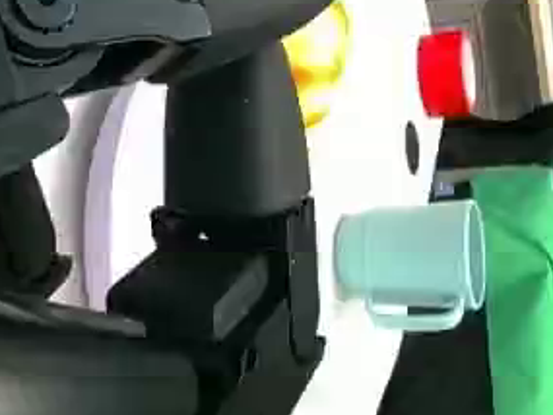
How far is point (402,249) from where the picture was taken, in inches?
approx. 21.6 inches

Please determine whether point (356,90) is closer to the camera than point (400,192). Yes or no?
yes

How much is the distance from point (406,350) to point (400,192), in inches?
approx. 15.4 inches

